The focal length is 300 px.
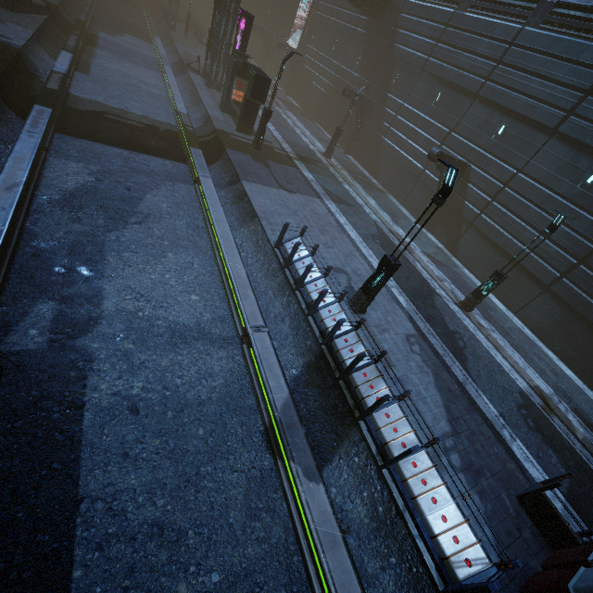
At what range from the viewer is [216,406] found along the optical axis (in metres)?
7.74

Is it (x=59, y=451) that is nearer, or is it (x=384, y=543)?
(x=59, y=451)

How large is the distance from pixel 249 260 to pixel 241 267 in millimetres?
1383

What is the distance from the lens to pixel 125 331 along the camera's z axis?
818 cm

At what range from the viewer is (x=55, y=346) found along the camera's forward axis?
7184mm

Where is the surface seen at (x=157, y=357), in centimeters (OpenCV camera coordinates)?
(-375, 164, 803)

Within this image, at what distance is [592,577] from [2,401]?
12020mm

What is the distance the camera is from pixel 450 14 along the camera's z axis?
69.5ft

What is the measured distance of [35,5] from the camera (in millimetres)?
22047

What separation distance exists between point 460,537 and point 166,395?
23.8 feet

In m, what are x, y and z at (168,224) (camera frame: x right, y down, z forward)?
(-5.29, -2.96, 12.21)

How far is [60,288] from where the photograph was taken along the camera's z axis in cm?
830

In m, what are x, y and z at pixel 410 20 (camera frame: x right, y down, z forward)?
(9.29, -22.37, 24.06)

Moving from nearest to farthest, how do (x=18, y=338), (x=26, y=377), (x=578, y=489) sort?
(x=26, y=377) → (x=18, y=338) → (x=578, y=489)

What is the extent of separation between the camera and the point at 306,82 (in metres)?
37.3

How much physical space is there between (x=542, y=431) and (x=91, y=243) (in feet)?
56.3

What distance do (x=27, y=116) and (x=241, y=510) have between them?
55.1ft

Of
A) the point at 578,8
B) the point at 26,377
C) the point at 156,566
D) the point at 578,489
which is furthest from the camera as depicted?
the point at 578,8

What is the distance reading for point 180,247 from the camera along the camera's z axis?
11508 millimetres

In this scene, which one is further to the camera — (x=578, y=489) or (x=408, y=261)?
(x=408, y=261)

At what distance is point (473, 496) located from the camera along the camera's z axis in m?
7.67

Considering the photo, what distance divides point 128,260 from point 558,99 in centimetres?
2266

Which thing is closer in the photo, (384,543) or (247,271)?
(384,543)
